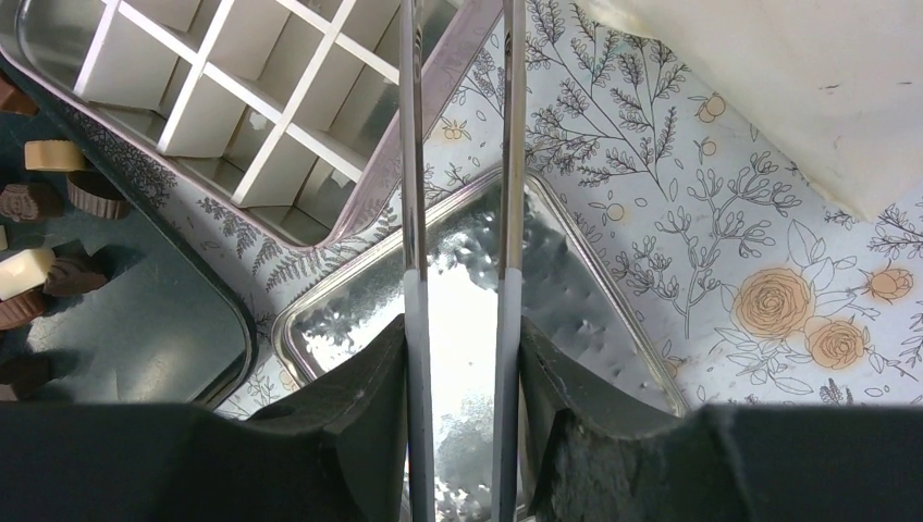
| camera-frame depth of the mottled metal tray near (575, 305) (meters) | 0.260 |
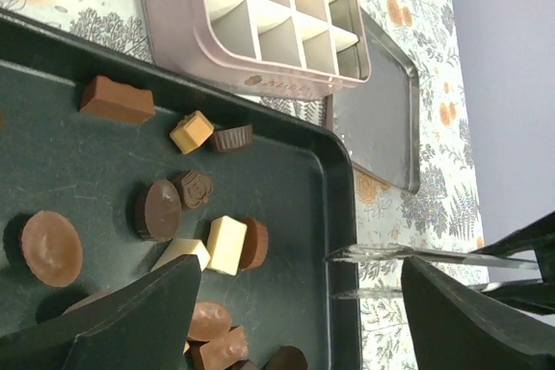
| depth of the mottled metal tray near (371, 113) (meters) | 0.472 |
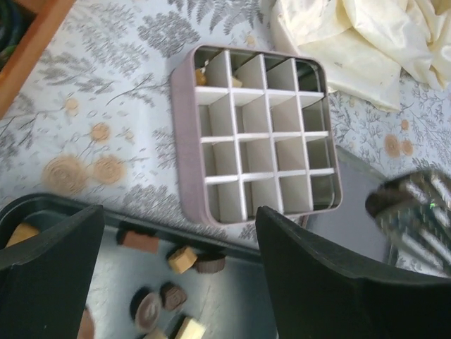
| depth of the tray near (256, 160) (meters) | 0.345 |
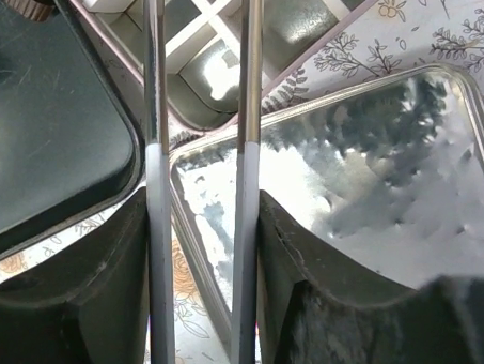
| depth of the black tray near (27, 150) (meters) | 0.318 |
